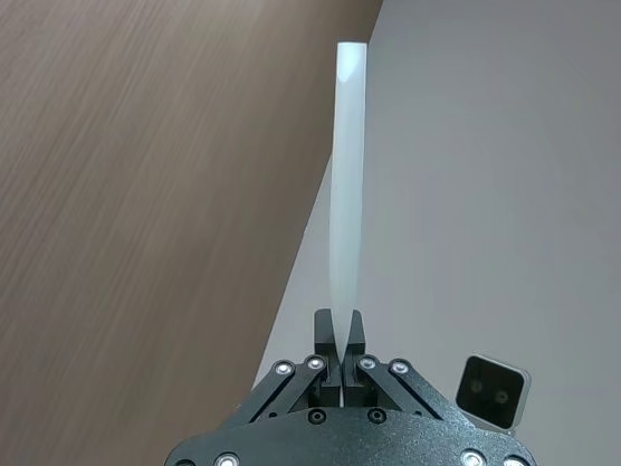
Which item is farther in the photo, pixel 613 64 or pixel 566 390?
pixel 613 64

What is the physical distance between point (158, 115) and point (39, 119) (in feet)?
0.426

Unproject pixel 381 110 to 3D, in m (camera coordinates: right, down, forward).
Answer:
(0.150, -0.260, 0.924)

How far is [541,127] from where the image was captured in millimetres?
777

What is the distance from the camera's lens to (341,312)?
0.165 m

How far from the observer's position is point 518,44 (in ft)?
2.748

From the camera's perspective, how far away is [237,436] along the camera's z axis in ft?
0.379

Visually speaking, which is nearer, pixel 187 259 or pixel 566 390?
pixel 187 259

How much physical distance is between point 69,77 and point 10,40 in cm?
5.1

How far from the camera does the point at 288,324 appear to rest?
831 mm

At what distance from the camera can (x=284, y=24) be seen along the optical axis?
64.2 centimetres

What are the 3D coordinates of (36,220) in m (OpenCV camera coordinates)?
(-0.224, -0.010, 0.362)

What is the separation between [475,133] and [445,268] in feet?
0.876

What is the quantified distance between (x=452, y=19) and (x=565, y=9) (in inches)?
8.33

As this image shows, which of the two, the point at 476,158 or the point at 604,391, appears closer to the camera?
the point at 604,391

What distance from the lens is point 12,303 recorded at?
0.360 meters

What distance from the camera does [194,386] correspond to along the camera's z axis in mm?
652

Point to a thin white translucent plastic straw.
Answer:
(346, 180)
